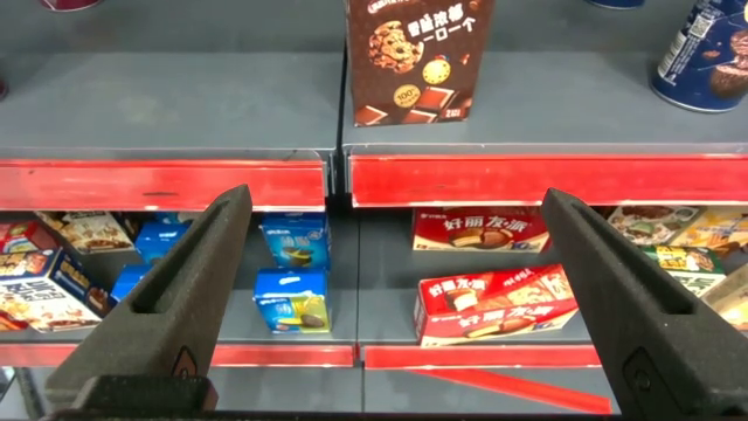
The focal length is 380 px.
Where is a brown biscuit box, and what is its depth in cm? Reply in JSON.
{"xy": [416, 39], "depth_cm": 25.6}
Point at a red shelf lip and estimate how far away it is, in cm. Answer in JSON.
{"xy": [66, 185], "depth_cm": 29.3}
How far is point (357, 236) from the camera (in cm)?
74.7
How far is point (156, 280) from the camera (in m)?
0.09
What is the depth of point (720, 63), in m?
0.29
